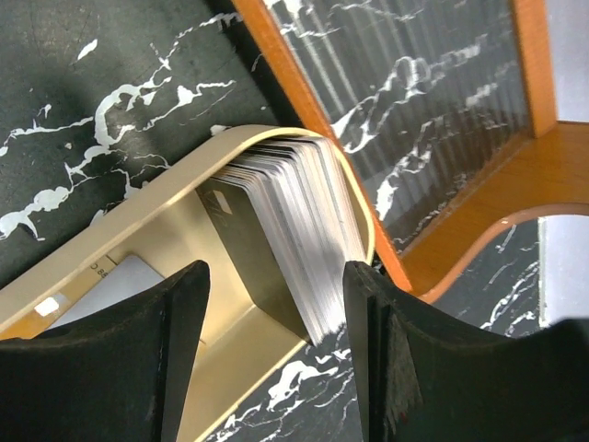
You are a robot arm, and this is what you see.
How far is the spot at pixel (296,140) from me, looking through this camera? Approx. 0.141 meters.
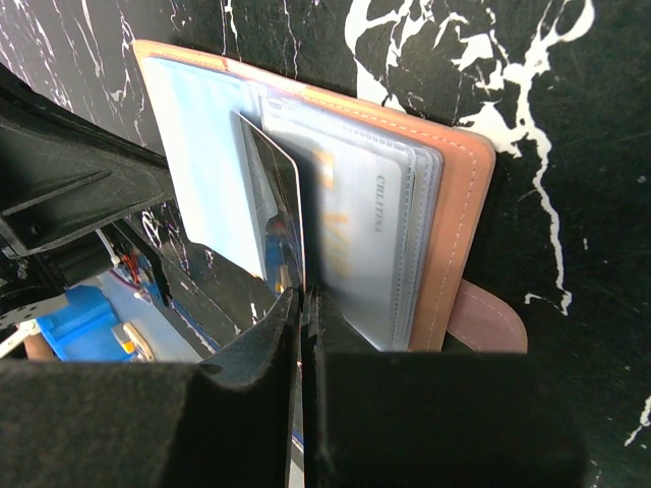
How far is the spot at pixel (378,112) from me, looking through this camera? Approx. 0.103 meters.
